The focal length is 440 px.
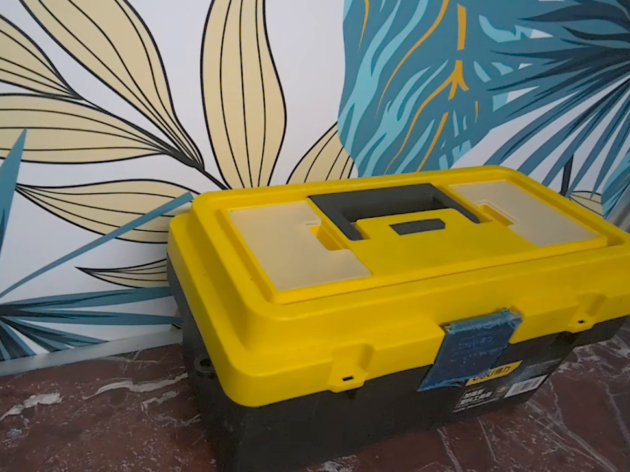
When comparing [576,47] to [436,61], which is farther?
[576,47]

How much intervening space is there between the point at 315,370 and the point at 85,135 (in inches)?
10.09

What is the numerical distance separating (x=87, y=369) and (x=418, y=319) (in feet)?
1.004

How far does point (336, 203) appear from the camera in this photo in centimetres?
37.7

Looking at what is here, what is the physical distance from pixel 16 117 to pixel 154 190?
128mm

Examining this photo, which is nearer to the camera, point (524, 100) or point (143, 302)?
point (143, 302)

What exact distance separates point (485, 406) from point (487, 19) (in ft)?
1.143

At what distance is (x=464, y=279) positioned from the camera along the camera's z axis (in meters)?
0.317

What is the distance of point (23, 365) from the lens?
37.6cm

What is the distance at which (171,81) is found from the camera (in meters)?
0.359

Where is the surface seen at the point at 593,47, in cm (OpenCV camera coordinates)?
(29.1, -18.8, 59.8)

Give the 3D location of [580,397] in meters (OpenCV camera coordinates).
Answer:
(0.270, 0.164, 0.530)

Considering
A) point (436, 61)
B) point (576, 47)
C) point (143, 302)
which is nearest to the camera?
point (143, 302)

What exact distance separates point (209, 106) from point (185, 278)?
0.515 ft

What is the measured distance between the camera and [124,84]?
0.339m

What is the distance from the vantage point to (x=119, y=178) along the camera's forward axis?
37.0cm

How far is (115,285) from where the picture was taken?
415mm

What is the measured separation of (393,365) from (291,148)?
0.777ft

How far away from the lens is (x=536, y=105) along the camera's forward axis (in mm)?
601

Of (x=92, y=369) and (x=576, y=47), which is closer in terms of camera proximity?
(x=92, y=369)

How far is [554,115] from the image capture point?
627 millimetres

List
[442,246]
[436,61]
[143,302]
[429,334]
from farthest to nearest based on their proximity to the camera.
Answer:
[436,61] → [143,302] → [442,246] → [429,334]

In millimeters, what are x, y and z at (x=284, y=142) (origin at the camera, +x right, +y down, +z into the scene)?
(-34, -84, 446)
